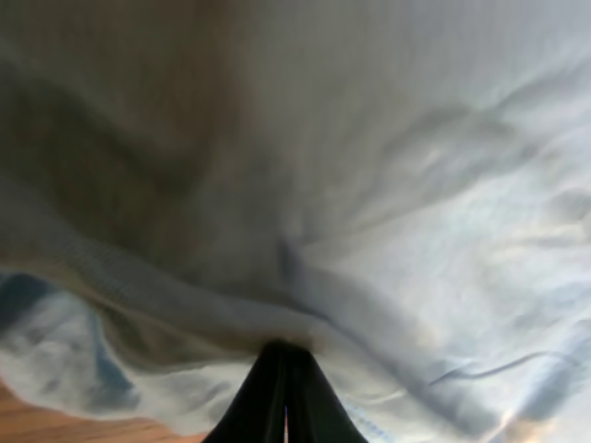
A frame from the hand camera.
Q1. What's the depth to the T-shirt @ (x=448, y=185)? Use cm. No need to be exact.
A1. Estimated at 9 centimetres.

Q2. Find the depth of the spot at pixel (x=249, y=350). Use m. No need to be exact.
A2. Maybe 0.10 metres.

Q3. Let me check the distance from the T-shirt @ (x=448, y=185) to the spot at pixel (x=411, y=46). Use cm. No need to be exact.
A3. I'd say 3 centimetres.

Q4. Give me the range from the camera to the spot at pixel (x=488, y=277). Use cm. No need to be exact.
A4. Its depth is about 11 centimetres.

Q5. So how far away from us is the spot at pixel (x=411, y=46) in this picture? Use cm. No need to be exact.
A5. Somewhere near 8 centimetres.

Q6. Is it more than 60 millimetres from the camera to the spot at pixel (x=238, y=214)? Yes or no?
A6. yes

